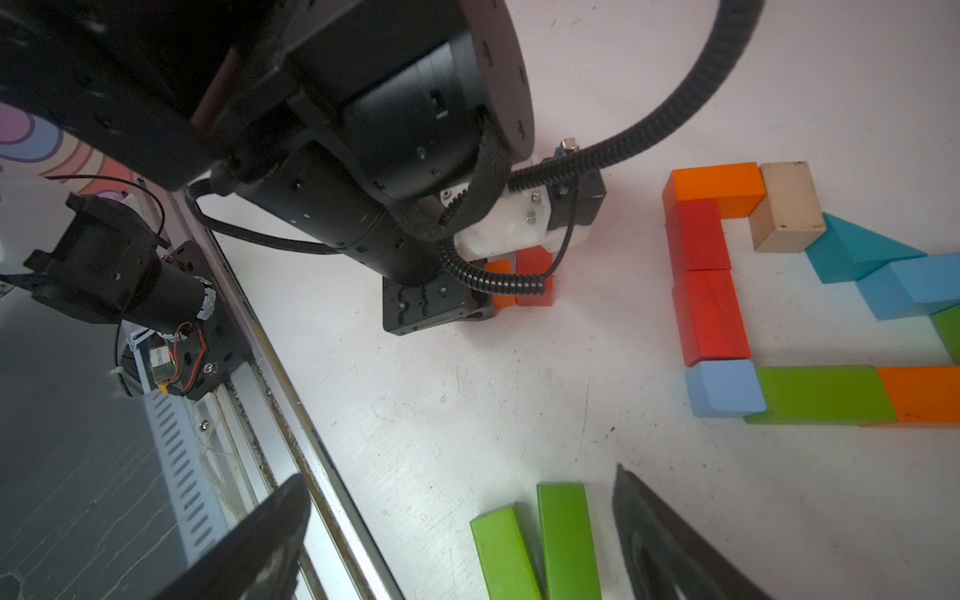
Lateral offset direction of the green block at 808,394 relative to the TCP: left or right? Right, that's it.
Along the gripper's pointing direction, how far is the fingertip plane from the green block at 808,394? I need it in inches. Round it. Looks like 4 in.
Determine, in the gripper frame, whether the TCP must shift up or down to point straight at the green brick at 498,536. You'd move down.
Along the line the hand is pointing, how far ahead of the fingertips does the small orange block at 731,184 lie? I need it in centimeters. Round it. 22 cm in the pointing direction.
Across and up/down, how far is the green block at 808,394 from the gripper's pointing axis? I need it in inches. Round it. Go 8 in right and 2 in down.
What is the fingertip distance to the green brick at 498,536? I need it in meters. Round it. Looks like 0.15 m.
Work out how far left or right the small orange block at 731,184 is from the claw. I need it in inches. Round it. Something like 8 in right.
